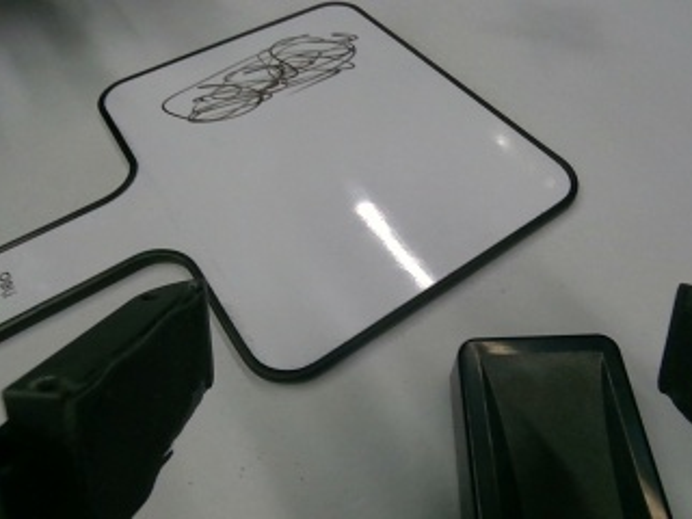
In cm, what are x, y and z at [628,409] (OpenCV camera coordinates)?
(7.8, 4.2, 12.3)

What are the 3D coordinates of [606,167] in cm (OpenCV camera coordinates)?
(12.1, -4.3, 20.7)

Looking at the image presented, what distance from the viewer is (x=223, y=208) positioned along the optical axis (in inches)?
8.23

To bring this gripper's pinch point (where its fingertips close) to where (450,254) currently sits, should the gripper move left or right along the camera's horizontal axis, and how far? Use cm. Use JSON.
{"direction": "right", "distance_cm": 2.3}

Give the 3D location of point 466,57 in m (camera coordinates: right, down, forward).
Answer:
(0.069, -0.115, 0.262)

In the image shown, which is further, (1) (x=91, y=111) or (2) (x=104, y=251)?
(1) (x=91, y=111)

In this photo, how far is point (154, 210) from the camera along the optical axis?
212mm

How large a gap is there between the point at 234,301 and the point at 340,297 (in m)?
0.040

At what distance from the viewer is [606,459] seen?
0.385 ft

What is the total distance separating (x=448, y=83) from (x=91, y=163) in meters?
0.183

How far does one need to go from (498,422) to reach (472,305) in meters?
0.056

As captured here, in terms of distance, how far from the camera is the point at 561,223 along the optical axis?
19.1 centimetres

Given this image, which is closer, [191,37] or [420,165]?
[420,165]

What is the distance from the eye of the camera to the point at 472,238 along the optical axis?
18.7cm

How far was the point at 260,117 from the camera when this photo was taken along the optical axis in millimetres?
240

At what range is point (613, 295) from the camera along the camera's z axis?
0.562ft

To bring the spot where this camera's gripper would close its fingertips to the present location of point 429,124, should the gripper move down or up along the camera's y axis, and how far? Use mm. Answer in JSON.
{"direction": "up", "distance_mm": 73}

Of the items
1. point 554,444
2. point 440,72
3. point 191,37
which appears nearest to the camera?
point 554,444

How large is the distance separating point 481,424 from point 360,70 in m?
0.199

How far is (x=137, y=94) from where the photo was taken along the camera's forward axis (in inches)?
10.28

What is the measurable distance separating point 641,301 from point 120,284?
7.97 inches

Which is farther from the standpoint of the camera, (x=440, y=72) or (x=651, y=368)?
(x=440, y=72)

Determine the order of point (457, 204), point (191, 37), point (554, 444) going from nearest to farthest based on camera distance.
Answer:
point (554, 444), point (457, 204), point (191, 37)

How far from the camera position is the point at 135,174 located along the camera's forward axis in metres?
0.226

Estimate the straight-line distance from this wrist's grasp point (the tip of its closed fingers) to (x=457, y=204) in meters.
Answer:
0.097

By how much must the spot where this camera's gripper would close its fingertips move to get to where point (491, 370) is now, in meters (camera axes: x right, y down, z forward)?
(0.024, 0.026, 0.022)
